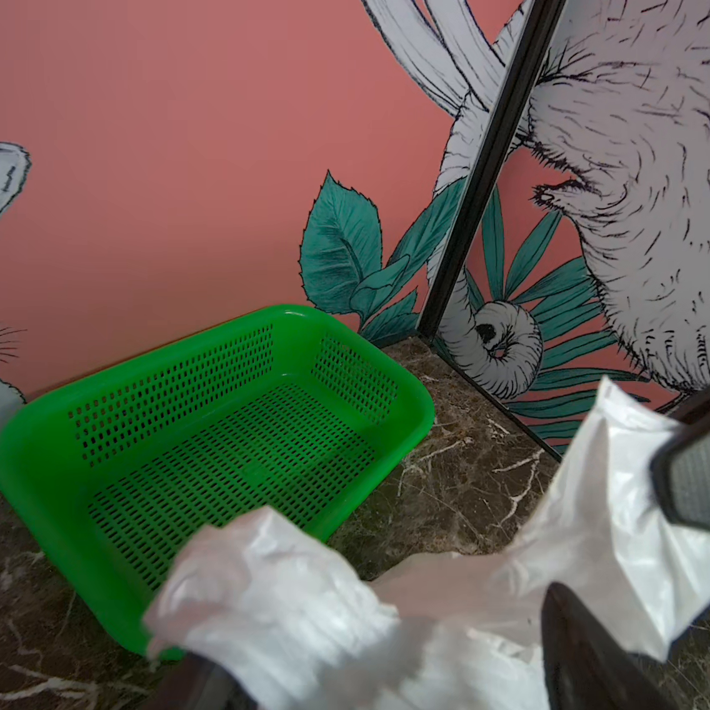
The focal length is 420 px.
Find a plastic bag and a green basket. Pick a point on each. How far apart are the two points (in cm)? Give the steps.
Plastic bag: at (317, 647), depth ≈ 8.4 cm
Green basket: at (267, 412), depth ≈ 55.8 cm
Offset in the image plane ≈ 15.6 cm
Depth offset = 55.8 - 8.4 = 47.4 cm
Straight-line distance = √(offset in the image plane² + depth offset²) = √(15.6² + 47.4²) = 49.9 cm
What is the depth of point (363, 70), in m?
0.485
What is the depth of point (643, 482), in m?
0.096
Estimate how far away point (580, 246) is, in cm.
63.8
